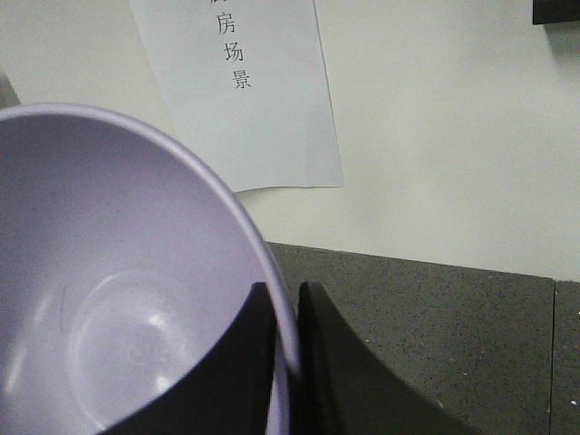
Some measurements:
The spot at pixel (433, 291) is 0 inches above the counter.
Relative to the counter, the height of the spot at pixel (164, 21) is 13 inches.
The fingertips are 13 inches off the counter.
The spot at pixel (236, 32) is 13 inches above the counter.
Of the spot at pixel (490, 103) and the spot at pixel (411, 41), the spot at pixel (490, 103) is lower.
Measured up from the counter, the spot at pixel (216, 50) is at 12 inches.
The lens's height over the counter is 16 inches.
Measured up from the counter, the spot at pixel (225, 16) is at 13 inches.
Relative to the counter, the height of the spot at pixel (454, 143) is 7 inches.
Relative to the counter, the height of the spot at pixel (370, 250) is 0 inches.
